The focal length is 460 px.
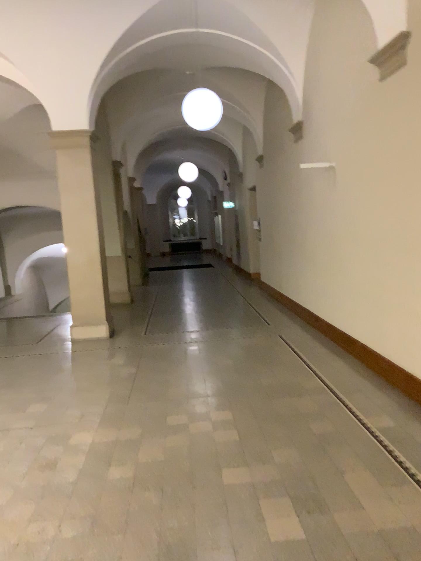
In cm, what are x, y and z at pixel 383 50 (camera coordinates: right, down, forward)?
(154, -198, 411)

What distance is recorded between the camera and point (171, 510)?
282cm

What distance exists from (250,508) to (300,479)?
17.5 inches

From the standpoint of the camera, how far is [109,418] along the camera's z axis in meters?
4.20

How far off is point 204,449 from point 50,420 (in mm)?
1553

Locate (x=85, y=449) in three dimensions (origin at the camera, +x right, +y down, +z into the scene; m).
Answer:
(-0.97, 1.37, 3.65)

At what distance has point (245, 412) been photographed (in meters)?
4.18

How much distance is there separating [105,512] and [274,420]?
165 cm

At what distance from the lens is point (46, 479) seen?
323 cm

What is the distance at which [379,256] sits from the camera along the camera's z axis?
472cm

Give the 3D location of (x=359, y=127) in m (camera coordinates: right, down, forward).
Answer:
(1.56, -1.53, 4.84)

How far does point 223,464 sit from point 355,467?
907mm

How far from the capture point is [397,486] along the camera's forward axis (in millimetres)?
2936

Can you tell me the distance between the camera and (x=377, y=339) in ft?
16.1

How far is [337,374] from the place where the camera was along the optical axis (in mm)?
4910

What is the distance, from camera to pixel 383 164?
4.52m
